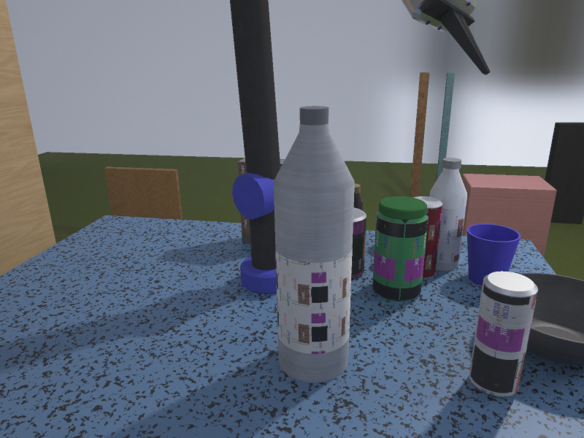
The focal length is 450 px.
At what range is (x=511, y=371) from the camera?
1.603ft

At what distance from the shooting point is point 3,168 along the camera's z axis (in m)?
1.746

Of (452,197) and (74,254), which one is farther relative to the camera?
(74,254)

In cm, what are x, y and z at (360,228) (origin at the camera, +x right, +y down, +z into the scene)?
(11.4, 1.5, 74.6)

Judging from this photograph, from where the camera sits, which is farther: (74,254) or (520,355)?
(74,254)

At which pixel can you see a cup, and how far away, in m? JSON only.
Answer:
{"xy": [490, 251], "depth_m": 0.714}

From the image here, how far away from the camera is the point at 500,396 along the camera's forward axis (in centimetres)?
50.0

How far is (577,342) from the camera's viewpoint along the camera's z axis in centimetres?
49.9

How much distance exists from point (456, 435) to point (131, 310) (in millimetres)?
478

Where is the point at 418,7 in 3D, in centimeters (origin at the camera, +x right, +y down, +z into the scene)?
(12.2, -20.4, 43.6)

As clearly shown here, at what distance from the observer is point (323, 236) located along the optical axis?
0.470 meters

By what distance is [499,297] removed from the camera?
0.466 metres

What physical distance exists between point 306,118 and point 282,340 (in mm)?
260

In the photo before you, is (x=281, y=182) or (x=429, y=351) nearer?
(x=281, y=182)

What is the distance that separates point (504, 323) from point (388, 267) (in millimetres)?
229

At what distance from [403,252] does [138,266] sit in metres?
0.479

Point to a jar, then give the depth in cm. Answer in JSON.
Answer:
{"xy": [399, 247], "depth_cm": 66.8}

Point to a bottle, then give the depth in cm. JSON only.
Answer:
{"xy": [313, 252], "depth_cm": 47.6}

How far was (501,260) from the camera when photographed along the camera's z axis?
71.7 centimetres

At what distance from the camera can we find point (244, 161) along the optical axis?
2.851ft
